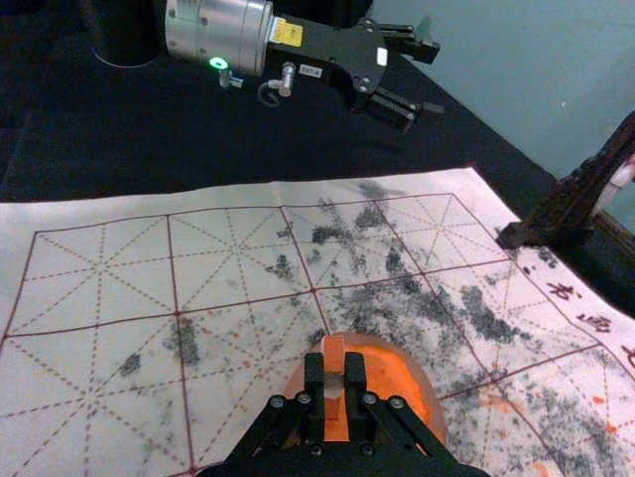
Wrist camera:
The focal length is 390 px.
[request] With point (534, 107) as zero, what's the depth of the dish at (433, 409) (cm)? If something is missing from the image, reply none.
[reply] Approximately -27.8 centimetres
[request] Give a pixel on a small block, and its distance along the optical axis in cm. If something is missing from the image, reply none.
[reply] (332, 358), 15.3 centimetres
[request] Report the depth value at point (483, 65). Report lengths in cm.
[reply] Approximately 57.9 centimetres
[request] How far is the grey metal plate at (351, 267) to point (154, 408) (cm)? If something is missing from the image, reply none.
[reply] none
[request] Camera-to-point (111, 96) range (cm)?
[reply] Approximately 46.4 centimetres
